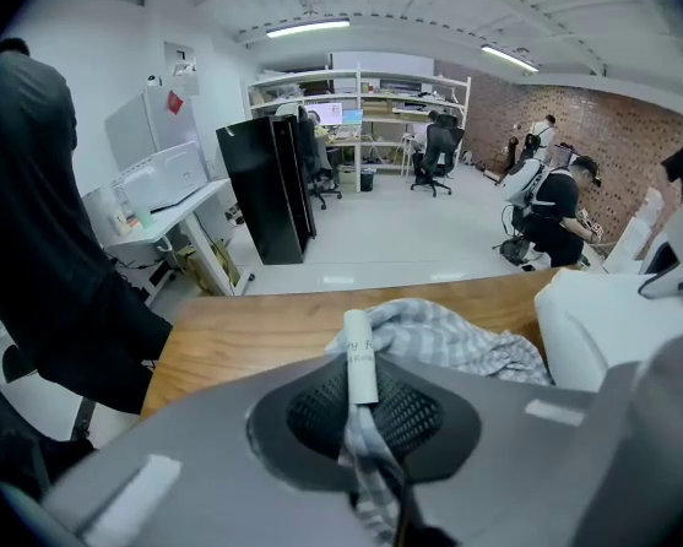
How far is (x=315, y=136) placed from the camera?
162.3 centimetres

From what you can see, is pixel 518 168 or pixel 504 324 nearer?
pixel 504 324

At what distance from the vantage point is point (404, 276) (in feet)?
4.21

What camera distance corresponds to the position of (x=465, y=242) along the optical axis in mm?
1517

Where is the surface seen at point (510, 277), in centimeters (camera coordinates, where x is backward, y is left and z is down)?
(-29.7, -35.0, 1.3)

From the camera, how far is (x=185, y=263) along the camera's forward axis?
105.7 cm

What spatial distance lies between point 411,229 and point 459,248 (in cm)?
48.8

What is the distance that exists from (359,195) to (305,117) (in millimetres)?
1166

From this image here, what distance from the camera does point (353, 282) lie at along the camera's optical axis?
128.3cm

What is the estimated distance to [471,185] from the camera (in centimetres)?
268.2

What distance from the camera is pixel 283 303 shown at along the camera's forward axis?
29.7cm

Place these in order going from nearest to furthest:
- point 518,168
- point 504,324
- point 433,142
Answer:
point 504,324 < point 518,168 < point 433,142

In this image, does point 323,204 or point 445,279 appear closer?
point 445,279

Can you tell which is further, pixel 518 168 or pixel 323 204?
pixel 323 204

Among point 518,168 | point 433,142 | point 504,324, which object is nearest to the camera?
point 504,324

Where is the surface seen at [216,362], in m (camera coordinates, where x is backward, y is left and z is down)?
(-0.230, 0.181, 0.129)

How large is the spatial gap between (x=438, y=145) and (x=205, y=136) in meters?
2.79

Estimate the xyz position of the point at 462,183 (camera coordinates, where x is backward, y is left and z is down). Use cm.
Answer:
(-274.7, -219.9, -164.9)

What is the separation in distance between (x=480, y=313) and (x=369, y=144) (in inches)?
125.87

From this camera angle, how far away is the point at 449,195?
2.32 m

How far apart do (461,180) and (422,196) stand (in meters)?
1.49

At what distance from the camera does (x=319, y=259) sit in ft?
4.85

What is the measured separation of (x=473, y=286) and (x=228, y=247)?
1.98 meters
